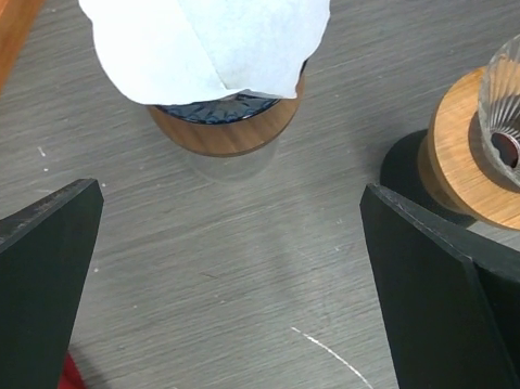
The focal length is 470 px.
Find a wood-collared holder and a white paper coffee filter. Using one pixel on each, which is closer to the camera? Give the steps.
Wood-collared holder: pixel (438, 170), depth ≈ 27.1 cm
White paper coffee filter: pixel (205, 8), depth ≈ 21.3 cm
Comparison: 21.3 < 27.1
Closer to the camera: white paper coffee filter
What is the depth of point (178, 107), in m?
0.22
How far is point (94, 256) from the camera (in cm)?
40.1
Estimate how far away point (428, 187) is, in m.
0.31
